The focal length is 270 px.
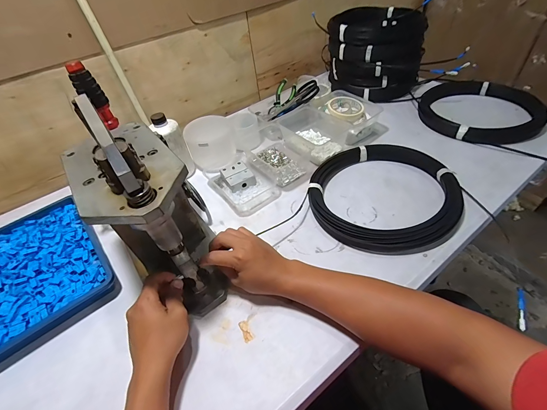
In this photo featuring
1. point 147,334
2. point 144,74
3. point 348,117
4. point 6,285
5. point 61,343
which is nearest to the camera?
point 147,334

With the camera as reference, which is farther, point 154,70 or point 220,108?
point 220,108

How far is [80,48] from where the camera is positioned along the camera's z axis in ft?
2.24

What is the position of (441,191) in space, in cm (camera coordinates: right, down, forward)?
(33.9, -2.7, 54.3)

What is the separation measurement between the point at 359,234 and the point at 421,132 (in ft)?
1.31

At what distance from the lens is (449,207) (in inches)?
19.08

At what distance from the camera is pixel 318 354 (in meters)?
0.37

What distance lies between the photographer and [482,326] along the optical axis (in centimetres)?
29.3

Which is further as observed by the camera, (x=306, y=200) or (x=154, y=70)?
(x=154, y=70)

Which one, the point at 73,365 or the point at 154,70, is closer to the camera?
the point at 73,365

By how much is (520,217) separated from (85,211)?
1.70 metres

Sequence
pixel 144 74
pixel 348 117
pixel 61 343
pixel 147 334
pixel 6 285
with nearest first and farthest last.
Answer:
pixel 147 334 → pixel 61 343 → pixel 6 285 → pixel 348 117 → pixel 144 74

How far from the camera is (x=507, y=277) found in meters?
1.12

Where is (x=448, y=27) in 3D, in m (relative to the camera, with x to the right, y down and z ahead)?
(0.827, -0.837, 1.267)

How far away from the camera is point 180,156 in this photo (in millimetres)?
659

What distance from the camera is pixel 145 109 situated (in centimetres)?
85.1

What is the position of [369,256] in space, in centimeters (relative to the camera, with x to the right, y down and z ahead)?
(16.7, 9.0, 47.1)

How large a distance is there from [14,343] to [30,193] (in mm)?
531

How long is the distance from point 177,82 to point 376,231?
774 mm

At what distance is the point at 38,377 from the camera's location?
0.41 metres

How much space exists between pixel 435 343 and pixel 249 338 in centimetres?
24.7

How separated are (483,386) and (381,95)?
76.3 cm

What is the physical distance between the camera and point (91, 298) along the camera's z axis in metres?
0.47
